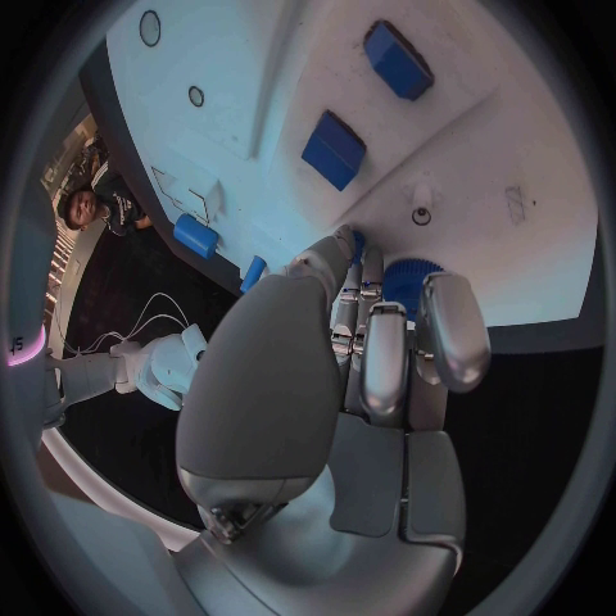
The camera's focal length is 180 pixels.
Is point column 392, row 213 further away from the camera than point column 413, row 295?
no
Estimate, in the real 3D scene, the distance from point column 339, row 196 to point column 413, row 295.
about 8.2 centimeters
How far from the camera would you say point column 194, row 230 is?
about 19.4 centimeters
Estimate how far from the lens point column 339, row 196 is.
about 9.0 centimeters
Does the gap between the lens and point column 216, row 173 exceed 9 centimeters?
yes
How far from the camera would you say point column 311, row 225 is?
about 12.6 centimeters
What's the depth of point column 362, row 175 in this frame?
about 7.3 centimeters
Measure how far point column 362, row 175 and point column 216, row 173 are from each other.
about 11.8 centimeters
